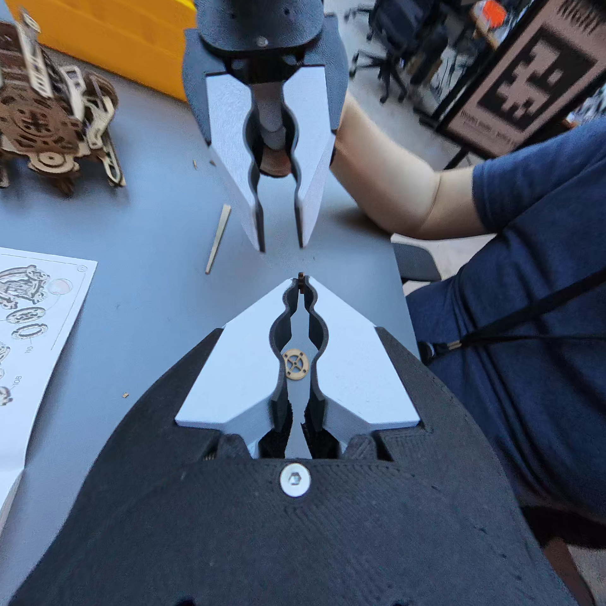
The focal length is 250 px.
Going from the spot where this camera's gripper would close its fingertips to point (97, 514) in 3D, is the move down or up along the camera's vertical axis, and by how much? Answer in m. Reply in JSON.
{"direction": "down", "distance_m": 0.055}

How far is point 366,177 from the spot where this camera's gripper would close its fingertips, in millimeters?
242

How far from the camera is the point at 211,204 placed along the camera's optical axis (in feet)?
0.96

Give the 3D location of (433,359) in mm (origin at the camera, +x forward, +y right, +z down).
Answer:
(352, 180, 78)

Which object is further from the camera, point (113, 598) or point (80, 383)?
point (80, 383)

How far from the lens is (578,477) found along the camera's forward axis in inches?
9.57

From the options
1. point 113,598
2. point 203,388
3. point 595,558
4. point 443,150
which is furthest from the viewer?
point 443,150

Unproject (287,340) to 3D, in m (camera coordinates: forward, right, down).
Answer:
(0.111, -0.007, 0.016)

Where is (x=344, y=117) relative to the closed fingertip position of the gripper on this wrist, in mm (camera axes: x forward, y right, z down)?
(130, 46, -193)

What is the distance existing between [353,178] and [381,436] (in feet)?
1.10

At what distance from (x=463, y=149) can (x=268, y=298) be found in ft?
2.94

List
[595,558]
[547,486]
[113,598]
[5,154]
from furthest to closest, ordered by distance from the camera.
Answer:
[595,558]
[547,486]
[5,154]
[113,598]

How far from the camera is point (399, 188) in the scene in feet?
1.12

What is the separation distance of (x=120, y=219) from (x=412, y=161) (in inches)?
13.90

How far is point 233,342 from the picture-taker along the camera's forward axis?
0.09 metres

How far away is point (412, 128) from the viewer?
2523 mm

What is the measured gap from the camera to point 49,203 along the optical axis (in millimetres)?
223

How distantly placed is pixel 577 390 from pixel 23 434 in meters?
0.45

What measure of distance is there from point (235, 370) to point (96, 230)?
0.786 feet

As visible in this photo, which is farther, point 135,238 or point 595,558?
point 595,558

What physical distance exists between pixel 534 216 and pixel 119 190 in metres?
0.46

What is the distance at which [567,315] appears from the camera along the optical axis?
25.9 cm

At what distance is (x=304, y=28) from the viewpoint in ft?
0.47

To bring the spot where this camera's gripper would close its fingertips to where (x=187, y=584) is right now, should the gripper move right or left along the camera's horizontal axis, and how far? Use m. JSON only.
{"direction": "left", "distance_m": 0.017}

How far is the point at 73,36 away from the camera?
0.918ft

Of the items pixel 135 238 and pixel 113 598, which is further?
pixel 135 238

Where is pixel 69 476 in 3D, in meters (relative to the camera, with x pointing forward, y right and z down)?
(0.160, -0.147, 0.109)
